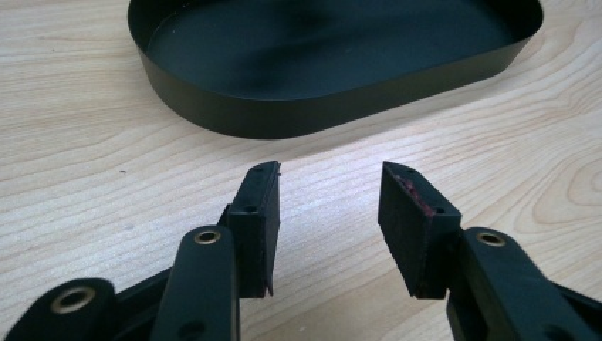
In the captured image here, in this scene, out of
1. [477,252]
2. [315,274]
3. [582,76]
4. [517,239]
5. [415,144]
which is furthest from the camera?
[582,76]

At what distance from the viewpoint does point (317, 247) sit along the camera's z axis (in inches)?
5.53

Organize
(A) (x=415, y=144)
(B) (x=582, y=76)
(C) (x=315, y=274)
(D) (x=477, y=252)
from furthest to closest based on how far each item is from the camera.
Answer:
(B) (x=582, y=76) > (A) (x=415, y=144) > (C) (x=315, y=274) > (D) (x=477, y=252)

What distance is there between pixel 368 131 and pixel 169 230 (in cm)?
12.0

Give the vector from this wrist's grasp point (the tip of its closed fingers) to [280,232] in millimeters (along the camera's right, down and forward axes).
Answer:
(-19, 21, 29)

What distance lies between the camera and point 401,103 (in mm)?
196

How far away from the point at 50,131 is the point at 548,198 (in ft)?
0.89

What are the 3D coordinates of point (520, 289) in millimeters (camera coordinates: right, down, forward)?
(38, 21, 54)

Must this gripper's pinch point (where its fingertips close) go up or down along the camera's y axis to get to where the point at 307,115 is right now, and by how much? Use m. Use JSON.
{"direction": "up", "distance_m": 0.036}

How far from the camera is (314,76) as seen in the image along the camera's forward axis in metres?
0.20

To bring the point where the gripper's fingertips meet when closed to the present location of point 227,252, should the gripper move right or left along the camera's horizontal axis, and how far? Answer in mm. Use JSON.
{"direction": "left", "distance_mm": 25}

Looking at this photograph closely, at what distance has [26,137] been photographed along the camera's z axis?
6.08 inches

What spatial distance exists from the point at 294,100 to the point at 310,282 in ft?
0.27

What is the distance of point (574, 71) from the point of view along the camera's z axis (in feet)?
0.79

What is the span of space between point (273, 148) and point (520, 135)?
0.16m

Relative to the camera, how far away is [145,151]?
0.16 m

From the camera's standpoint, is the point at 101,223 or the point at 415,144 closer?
the point at 101,223

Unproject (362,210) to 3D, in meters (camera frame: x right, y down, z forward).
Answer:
(0.031, 0.020, 0.154)

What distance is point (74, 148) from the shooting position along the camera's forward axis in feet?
0.51

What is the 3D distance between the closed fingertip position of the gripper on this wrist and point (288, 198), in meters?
0.04

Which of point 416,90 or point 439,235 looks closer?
point 439,235

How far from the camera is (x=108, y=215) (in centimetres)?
13.8

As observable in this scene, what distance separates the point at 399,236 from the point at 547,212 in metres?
0.13

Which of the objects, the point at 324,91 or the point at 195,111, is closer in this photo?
the point at 195,111

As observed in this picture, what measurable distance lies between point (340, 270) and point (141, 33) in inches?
7.01

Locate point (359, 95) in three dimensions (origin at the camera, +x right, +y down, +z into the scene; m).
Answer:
(0.032, -0.041, 0.167)

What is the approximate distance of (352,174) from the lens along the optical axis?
165mm
